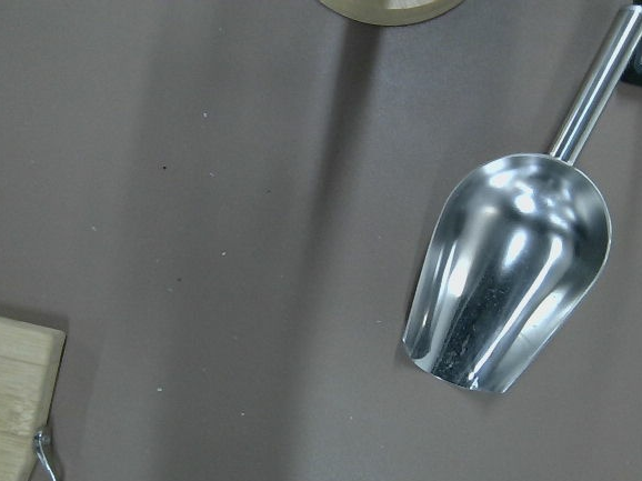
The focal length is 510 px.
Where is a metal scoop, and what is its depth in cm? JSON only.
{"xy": [511, 283], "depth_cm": 30.2}
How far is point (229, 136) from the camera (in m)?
0.337
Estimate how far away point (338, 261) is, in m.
0.335
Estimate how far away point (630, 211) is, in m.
0.337
